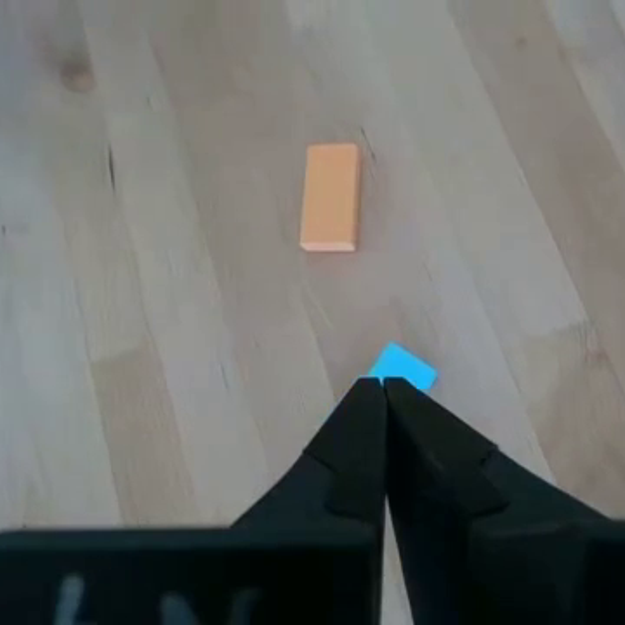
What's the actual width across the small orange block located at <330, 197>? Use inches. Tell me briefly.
For the small orange block located at <330, 197>, the width is 1.2 inches.
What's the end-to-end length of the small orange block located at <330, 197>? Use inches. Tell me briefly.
Judging from the image, the small orange block located at <330, 197> is about 2.5 inches long.
